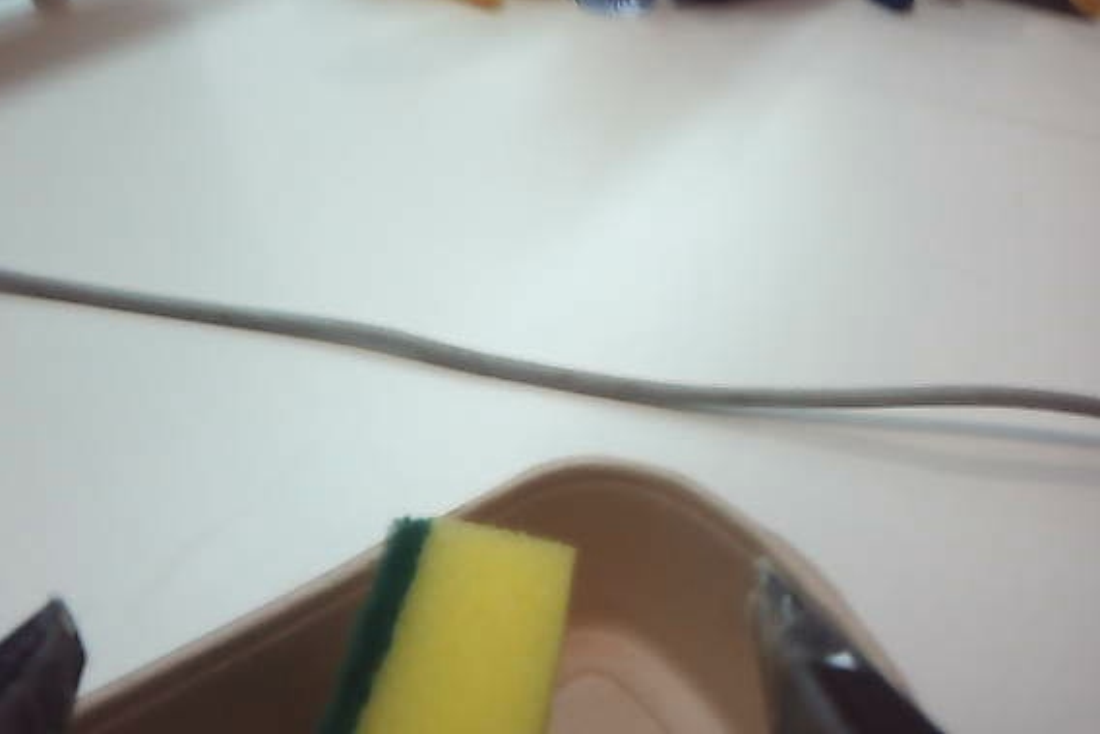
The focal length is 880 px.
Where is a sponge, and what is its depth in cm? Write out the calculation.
Location: (456, 638)
Edge pixels: (359, 621), (555, 657)
Size in pixels = √((555 - 359)² + (657 - 621)²) = 199 px
True size ≈ 3.1 cm
Distance = focal length · true size / size in pixels = 880 · 3.1 / 199 = 13.7 cm
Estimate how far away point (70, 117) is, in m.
0.48
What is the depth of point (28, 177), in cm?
43.3
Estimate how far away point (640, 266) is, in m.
0.38
